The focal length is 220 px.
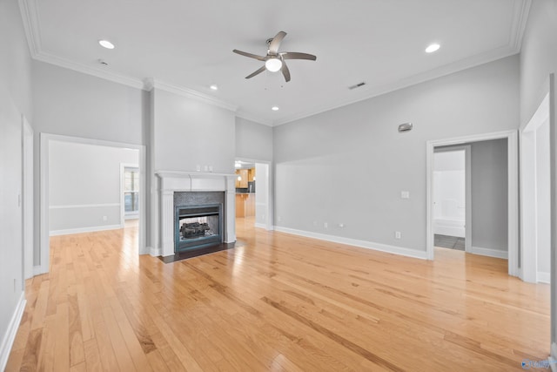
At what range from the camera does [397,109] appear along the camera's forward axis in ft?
14.1

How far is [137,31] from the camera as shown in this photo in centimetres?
284

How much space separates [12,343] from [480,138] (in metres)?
5.88

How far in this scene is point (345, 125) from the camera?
507 centimetres

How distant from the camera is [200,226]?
16.4 feet

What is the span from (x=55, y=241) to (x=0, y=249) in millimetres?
4864

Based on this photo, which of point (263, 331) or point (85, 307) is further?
point (85, 307)

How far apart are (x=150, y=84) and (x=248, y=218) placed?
6628 mm

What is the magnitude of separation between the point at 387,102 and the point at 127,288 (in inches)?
209

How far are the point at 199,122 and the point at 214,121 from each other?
0.36m

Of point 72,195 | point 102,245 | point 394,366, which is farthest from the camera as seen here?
point 72,195

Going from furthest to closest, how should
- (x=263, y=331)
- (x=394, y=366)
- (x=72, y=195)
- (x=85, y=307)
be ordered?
(x=72, y=195) → (x=85, y=307) → (x=263, y=331) → (x=394, y=366)

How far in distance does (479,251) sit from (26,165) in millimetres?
7457

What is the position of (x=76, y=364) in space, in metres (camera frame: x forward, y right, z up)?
(1.58, -1.45, -1.28)

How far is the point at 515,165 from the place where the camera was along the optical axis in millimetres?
3154

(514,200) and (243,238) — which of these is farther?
(243,238)

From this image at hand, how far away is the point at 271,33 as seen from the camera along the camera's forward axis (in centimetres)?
286

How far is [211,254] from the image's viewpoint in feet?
14.0

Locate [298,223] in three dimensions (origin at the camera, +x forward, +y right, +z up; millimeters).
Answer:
(6027, 559, -1023)

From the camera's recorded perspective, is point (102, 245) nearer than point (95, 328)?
No

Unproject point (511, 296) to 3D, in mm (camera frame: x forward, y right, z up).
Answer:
(2586, 2730, -1296)

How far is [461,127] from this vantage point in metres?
3.61

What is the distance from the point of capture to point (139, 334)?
1.91 m
